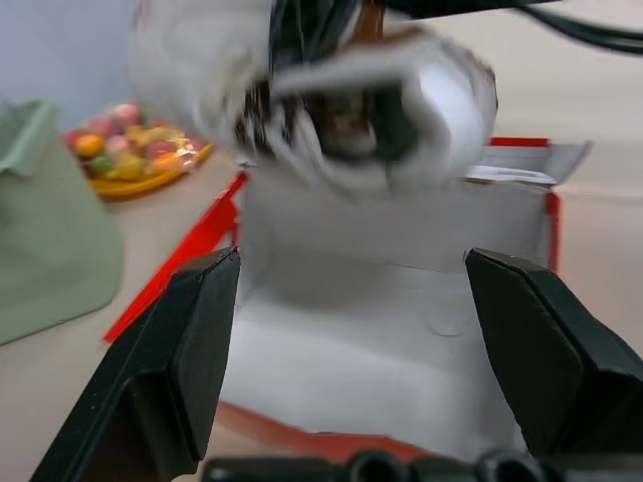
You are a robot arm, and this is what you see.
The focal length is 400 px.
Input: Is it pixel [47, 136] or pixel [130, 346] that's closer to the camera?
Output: Pixel [130, 346].
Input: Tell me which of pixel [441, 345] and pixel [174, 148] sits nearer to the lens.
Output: Pixel [441, 345].
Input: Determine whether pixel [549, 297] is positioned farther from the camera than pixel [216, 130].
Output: No.
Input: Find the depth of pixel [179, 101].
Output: 15.4 cm.
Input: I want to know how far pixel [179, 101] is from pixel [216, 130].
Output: 2.1 cm.
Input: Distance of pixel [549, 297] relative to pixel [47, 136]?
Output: 34.9 cm.
